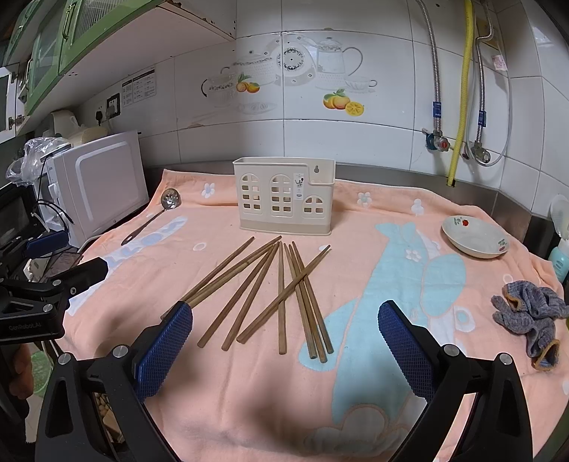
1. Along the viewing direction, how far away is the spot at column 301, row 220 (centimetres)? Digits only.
44.7
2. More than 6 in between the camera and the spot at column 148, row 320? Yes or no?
yes
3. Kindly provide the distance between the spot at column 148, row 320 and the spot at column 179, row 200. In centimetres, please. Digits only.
44.2
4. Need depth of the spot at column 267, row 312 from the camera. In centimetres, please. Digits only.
27.6
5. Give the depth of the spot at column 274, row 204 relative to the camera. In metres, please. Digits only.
0.440
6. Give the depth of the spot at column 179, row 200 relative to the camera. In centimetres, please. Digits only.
62.2
